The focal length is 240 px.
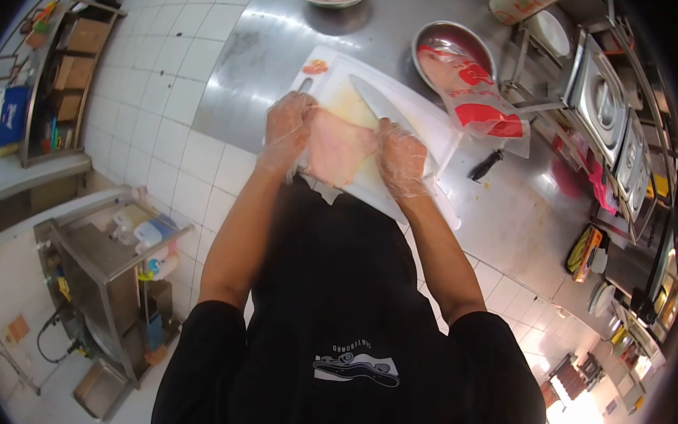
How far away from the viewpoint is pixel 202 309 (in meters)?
1.843

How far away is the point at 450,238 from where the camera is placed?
37.9cm

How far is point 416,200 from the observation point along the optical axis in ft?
1.268

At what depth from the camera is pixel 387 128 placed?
0.380 m

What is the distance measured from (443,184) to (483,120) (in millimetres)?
207

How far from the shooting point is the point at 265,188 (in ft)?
1.208

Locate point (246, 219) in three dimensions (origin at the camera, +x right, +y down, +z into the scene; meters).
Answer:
(-0.139, 0.010, 0.345)

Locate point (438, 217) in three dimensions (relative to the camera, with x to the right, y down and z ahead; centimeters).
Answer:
(16.7, 0.8, 38.1)

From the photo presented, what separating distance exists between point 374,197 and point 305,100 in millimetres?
228

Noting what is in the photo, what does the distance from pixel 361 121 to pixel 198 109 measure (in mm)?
378

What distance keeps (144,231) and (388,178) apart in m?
1.617

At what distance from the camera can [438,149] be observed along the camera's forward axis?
45.0 cm

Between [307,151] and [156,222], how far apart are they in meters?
1.528

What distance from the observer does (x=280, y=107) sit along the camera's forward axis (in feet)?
1.213

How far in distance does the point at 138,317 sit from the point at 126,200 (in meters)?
0.845

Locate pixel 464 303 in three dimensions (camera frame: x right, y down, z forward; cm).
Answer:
(21.2, 15.0, 34.4)

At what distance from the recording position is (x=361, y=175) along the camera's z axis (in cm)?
47.3

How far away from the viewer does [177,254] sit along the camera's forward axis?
147.8 cm
